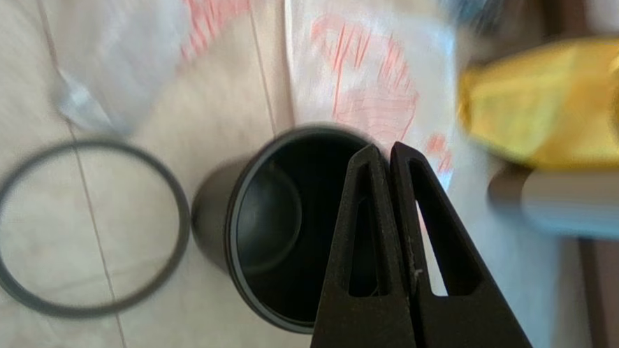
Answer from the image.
Along the camera's viewing axis, pixel [219, 296] is 73.3 cm out.
In this photo, of pixel [160, 21] and pixel [609, 300], the more distant one is pixel [609, 300].
Pixel [40, 225] is at a depth of 62.0 cm.
The scene depth at pixel [420, 2] is 91.9 cm.
The depth of pixel [290, 216] is 77.1 cm.
Measured from the camera, pixel [244, 263] is 73.2 cm away.
